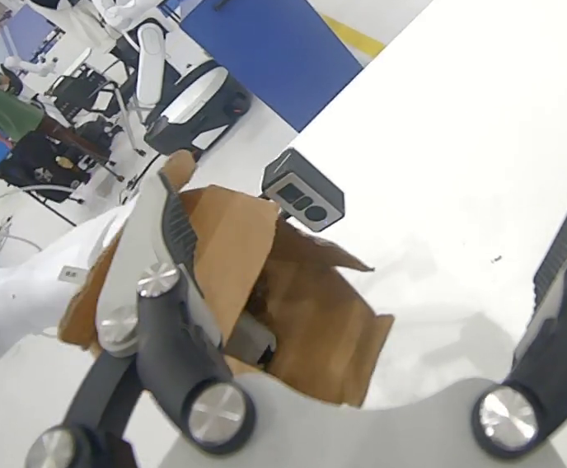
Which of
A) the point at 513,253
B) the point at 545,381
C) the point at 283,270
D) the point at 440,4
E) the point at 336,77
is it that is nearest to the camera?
the point at 545,381

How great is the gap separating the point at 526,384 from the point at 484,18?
26.55 inches

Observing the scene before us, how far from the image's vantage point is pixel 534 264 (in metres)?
0.362

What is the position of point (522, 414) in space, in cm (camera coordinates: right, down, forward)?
(3.4, 2.6, 5.7)

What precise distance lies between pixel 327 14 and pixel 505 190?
2.616 metres

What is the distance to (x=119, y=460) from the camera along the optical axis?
0.085m

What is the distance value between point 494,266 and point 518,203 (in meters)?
0.075

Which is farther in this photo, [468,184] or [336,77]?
[336,77]

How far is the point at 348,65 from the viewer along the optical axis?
1587 millimetres

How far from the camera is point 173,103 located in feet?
8.015

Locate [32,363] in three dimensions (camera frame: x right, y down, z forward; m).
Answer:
(-1.498, 0.775, 2.818)

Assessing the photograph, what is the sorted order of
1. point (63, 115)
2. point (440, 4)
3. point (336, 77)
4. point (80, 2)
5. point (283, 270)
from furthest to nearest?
point (63, 115) → point (80, 2) → point (336, 77) → point (440, 4) → point (283, 270)

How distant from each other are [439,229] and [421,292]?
0.077 metres

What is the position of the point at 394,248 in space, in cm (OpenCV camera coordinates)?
(14.1, 1.9, 48.7)

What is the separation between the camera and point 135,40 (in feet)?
8.190

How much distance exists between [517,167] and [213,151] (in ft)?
7.673

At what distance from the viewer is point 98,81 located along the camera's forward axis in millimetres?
3654

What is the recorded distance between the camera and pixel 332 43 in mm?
1508

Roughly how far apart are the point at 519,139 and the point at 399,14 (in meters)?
1.932

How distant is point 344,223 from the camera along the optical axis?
1.851 ft

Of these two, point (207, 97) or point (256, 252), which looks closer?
point (256, 252)

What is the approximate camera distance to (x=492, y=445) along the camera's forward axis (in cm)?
5.5

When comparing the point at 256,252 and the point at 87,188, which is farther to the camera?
the point at 87,188
